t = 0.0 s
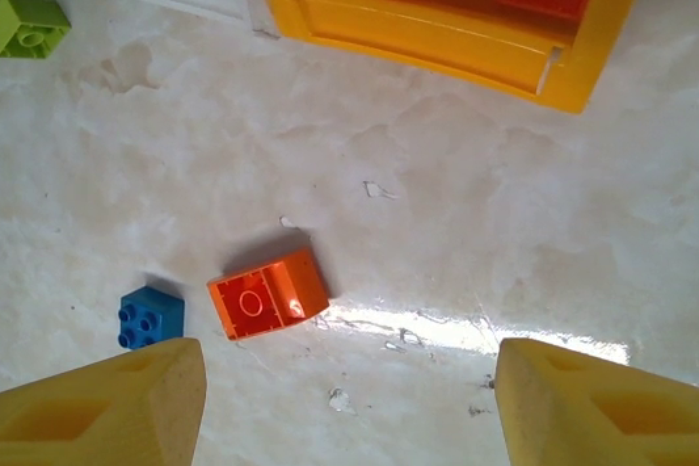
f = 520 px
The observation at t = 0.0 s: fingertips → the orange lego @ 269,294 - 16.0 centimetres
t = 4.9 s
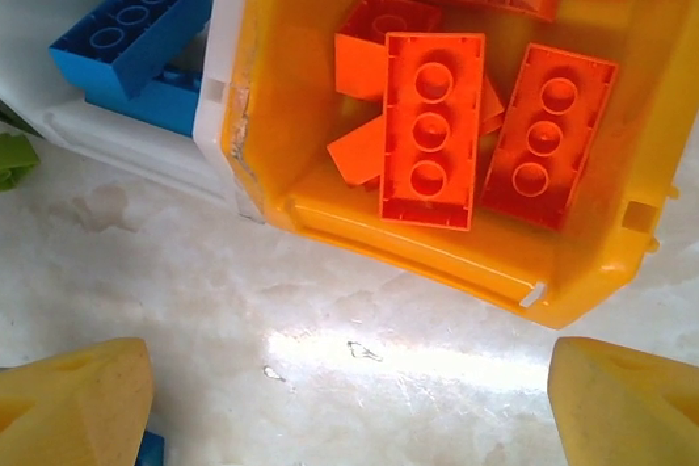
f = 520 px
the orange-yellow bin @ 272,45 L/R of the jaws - left
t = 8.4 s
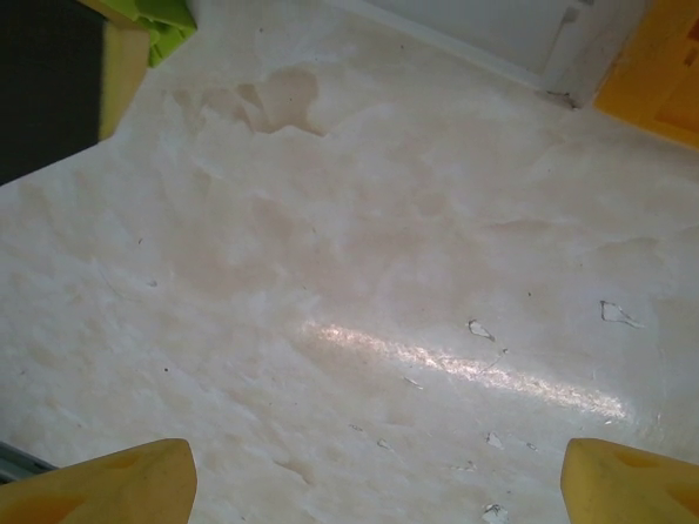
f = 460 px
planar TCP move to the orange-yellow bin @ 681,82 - 7.5 centimetres to the right, 6.9 centimetres up
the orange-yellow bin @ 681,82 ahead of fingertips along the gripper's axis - 5.4 centimetres
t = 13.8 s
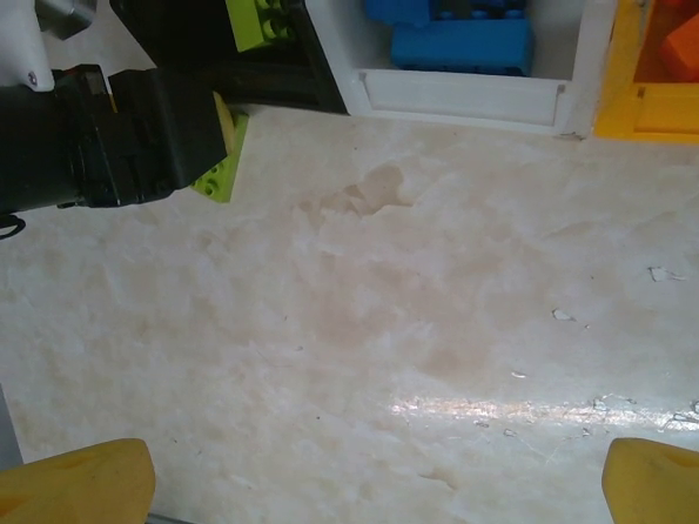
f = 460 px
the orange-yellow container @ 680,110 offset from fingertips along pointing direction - 12.1 centimetres
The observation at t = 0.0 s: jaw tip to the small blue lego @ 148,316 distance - 23.0 centimetres
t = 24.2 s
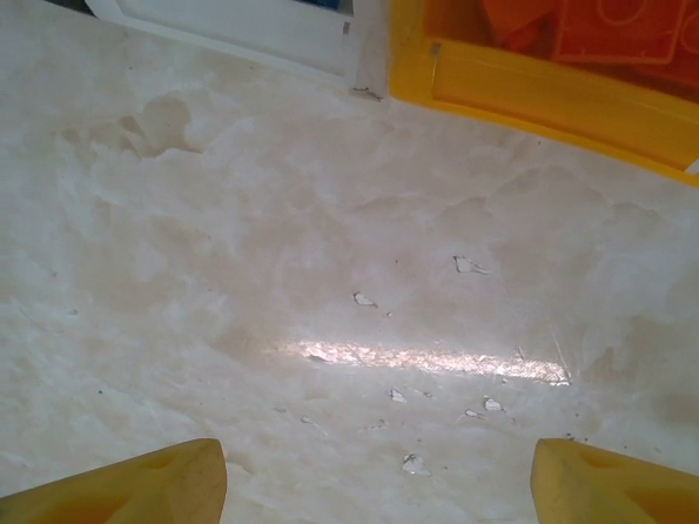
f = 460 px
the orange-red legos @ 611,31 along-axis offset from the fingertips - 8.0 centimetres
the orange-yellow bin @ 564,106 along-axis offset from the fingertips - 8.6 centimetres
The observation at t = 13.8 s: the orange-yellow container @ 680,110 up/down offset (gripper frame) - 5.7 centimetres up
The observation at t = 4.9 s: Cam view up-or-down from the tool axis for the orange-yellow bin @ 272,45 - up
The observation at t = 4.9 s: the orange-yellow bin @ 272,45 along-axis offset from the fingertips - 8.6 centimetres
